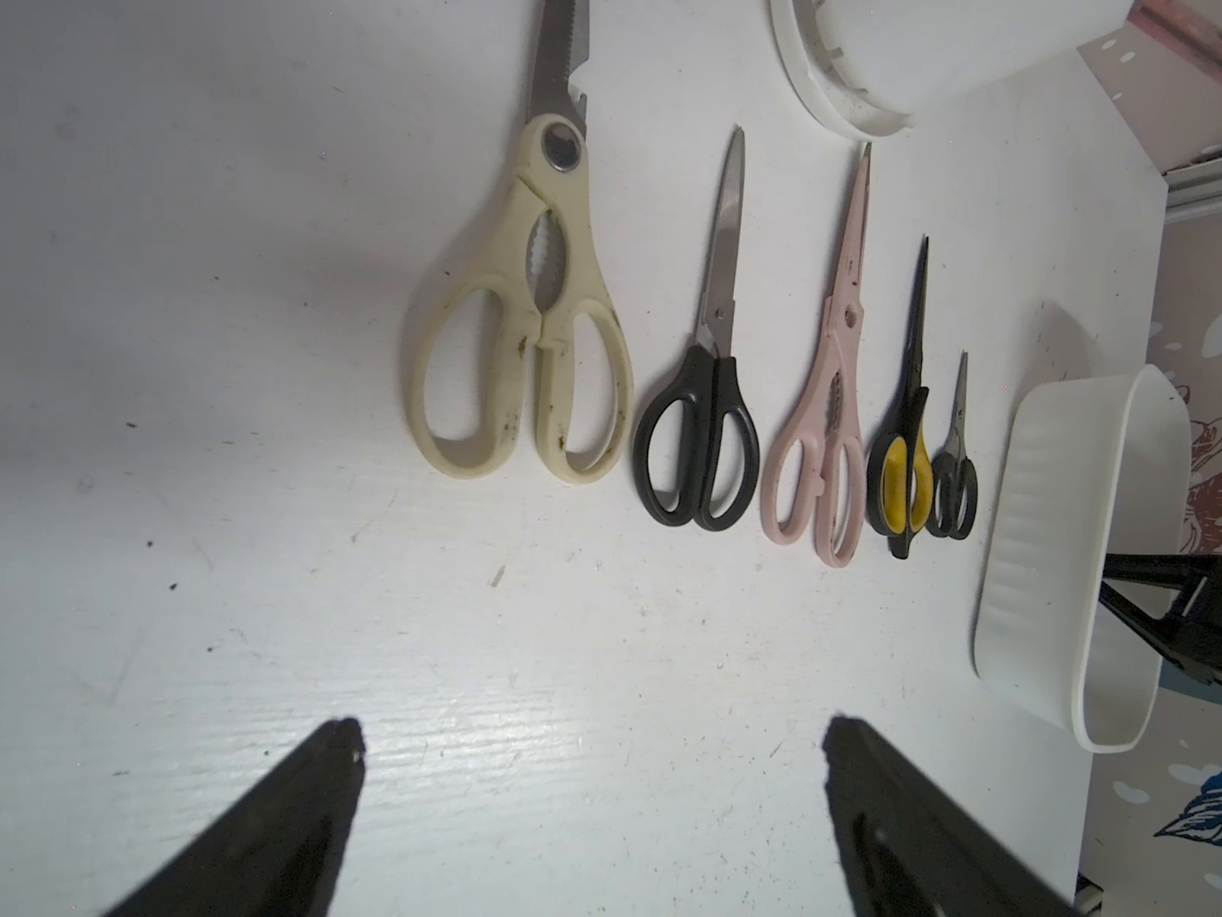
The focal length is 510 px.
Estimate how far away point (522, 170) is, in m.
0.175
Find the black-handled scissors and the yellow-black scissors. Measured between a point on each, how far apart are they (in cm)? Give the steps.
Black-handled scissors: at (952, 513), depth ≈ 34.0 cm
Yellow-black scissors: at (902, 482), depth ≈ 29.9 cm
Gap across the image ≈ 6.2 cm
Depth gap = 34.0 − 29.9 = 4.1 cm
Total distance = √(gap across the image² + depth gap²) = √(6.2² + 4.1²) = 7.4 cm
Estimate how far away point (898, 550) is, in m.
0.311
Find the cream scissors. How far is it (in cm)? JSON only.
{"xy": [551, 170], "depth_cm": 17.8}
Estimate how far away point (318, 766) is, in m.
0.081
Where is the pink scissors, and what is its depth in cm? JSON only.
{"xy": [825, 418], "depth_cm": 27.4}
